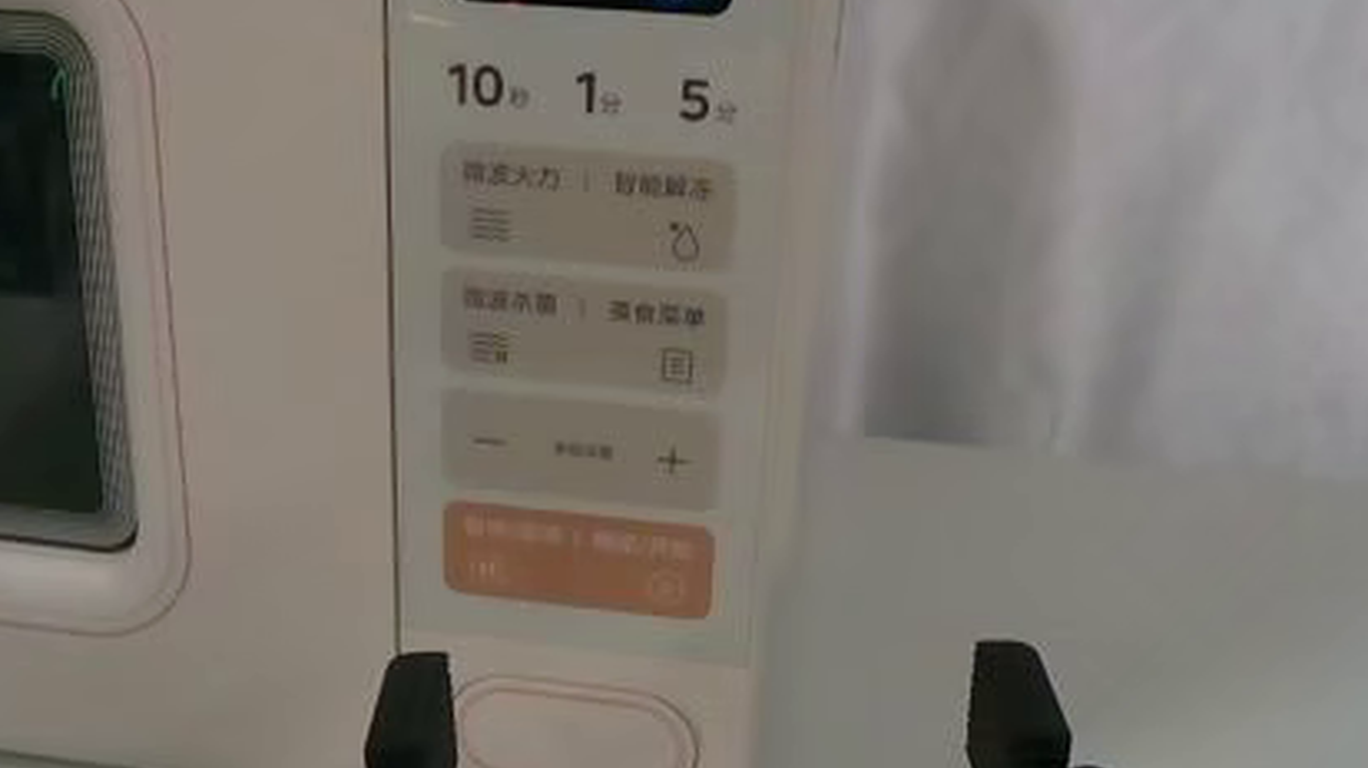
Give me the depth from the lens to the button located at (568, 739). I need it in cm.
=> 29.1 centimetres
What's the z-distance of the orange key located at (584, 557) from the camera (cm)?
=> 27.5 centimetres
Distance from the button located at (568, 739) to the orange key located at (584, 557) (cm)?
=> 4.7 centimetres
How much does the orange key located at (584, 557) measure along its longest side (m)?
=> 0.058 metres
